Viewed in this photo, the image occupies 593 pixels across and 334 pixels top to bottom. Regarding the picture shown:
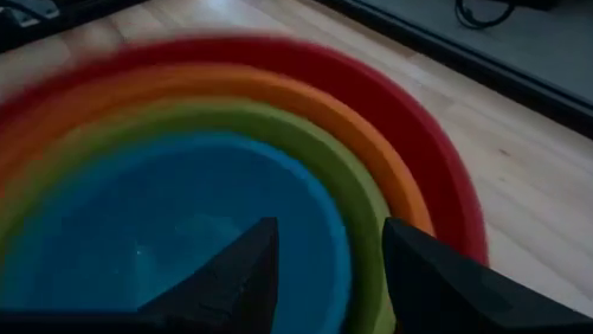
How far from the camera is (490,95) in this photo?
0.360m

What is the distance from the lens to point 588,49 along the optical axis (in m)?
1.901

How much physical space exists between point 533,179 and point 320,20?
304 millimetres

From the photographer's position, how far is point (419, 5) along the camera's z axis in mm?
2192

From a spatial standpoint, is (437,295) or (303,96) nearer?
(437,295)

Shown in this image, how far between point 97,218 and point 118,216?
0.012 metres

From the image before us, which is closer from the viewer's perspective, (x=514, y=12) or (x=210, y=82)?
(x=210, y=82)

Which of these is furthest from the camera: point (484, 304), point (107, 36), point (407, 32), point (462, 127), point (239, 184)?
point (107, 36)

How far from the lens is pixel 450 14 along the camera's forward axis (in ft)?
6.886

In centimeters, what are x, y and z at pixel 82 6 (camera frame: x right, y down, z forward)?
(-29.0, -21.7, 51.4)

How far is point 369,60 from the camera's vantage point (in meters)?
0.408

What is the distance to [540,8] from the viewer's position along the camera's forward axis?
2174 millimetres

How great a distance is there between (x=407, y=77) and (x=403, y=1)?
210.8 cm

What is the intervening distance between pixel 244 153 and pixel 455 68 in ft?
0.862

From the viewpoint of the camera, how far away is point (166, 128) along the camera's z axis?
0.245m

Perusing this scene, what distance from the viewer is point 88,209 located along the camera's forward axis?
218 millimetres

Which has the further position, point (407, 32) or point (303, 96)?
point (407, 32)

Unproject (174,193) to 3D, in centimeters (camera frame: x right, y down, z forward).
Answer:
(-7.5, 1.6, 23.7)

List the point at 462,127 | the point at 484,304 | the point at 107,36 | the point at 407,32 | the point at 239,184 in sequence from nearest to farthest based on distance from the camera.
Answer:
the point at 484,304 → the point at 239,184 → the point at 462,127 → the point at 407,32 → the point at 107,36

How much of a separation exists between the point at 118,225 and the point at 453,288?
20.7cm

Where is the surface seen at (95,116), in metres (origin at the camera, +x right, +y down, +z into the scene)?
(-0.128, -0.032, 0.242)

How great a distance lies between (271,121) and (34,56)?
388 millimetres

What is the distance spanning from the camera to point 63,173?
0.220 metres
